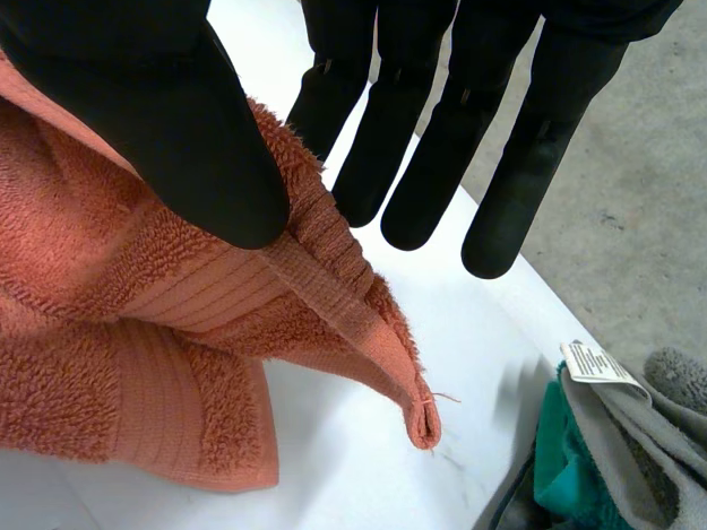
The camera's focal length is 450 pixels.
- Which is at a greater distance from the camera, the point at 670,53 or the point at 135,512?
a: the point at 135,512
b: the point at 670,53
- b
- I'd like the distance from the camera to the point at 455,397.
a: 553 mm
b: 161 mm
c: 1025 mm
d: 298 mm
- d
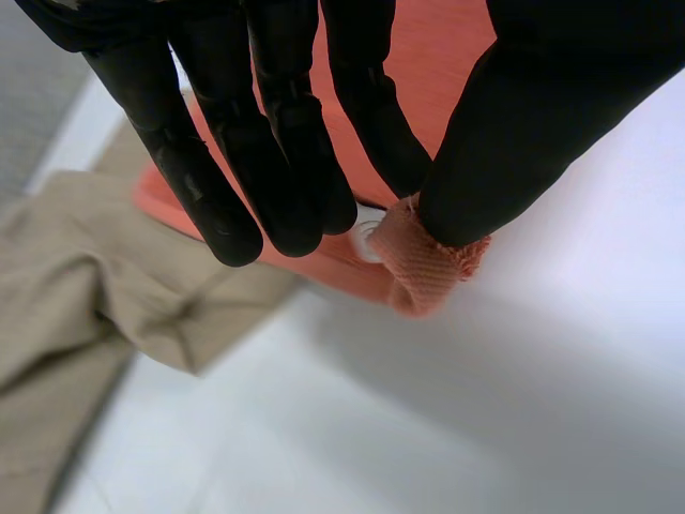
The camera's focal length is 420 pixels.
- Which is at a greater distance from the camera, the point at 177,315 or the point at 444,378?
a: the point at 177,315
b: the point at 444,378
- a
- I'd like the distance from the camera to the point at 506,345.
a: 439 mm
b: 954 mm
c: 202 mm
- c
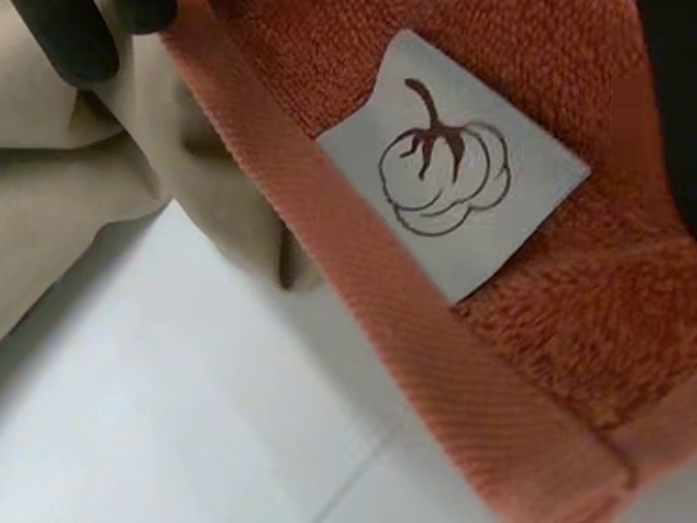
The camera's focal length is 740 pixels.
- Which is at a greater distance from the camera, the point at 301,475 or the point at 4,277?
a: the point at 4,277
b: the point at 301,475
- a
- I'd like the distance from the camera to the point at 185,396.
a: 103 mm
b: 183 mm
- b
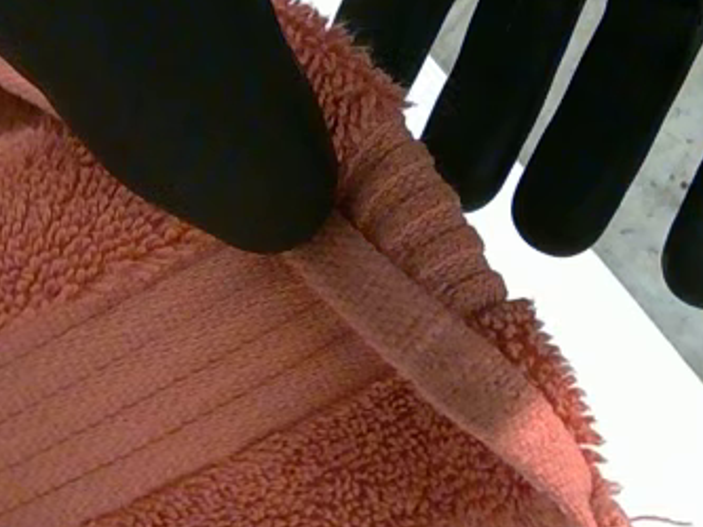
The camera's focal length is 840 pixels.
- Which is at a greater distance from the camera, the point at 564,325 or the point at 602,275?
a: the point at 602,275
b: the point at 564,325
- a
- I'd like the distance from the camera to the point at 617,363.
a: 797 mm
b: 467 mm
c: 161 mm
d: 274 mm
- b
